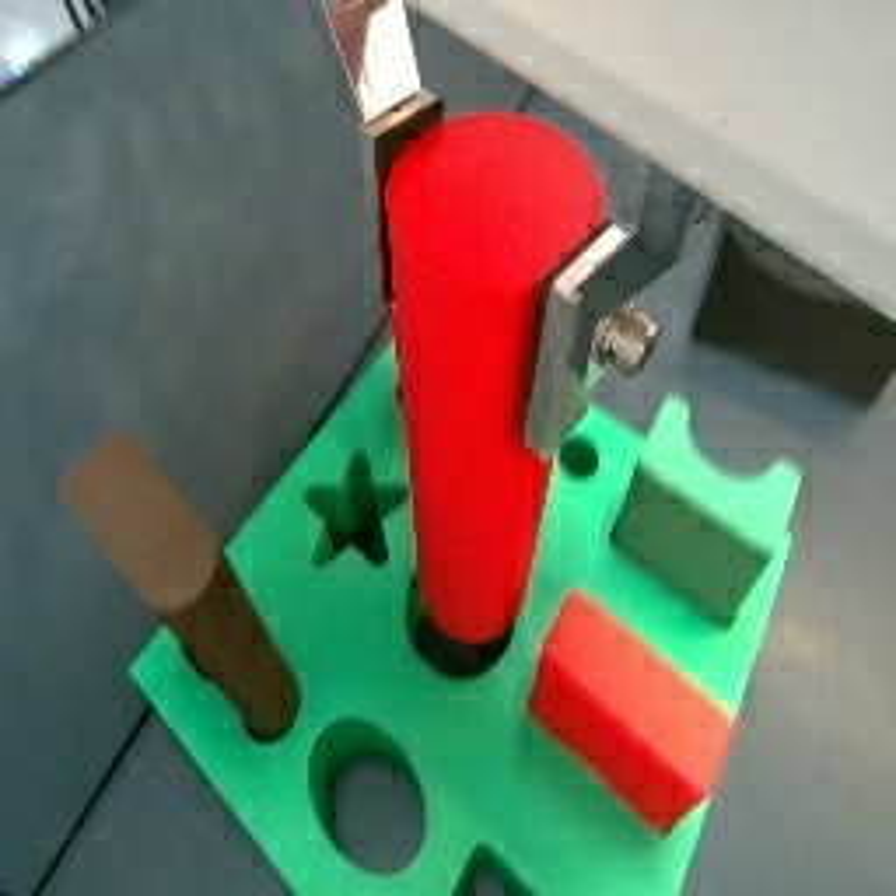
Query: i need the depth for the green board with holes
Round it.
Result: 30 cm
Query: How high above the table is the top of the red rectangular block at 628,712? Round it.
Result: 10 cm
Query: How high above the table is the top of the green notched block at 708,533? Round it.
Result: 10 cm
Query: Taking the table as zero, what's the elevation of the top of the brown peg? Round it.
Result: 15 cm
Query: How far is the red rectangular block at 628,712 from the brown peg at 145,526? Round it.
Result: 16 cm
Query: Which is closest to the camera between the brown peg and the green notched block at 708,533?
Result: The brown peg
